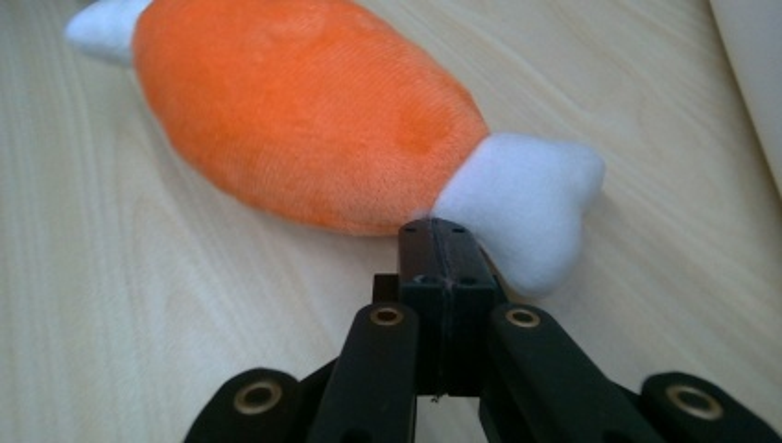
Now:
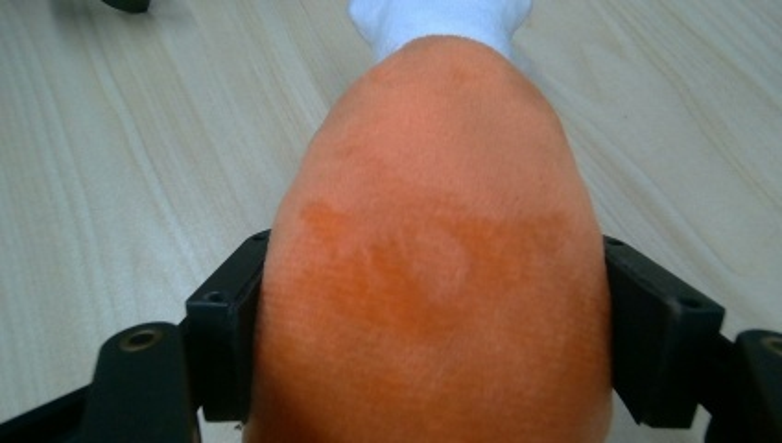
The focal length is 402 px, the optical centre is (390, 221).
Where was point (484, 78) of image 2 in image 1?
out of view
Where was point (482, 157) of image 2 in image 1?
out of view
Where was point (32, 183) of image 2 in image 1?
[47, 92]
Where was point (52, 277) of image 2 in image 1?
[55, 147]
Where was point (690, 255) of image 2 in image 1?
[551, 101]
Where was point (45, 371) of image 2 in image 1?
[43, 204]
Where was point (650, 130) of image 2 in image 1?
[523, 26]
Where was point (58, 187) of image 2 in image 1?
[66, 93]
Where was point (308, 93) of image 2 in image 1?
hidden
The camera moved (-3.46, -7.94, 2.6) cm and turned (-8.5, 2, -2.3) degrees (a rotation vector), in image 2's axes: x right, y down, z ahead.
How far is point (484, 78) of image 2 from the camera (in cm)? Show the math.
Same point in image 1: out of view, so can't triangulate
Depth ≈ 7.8 cm
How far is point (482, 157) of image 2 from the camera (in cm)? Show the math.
Same point in image 1: out of view, so can't triangulate
Depth ≈ 6.8 cm
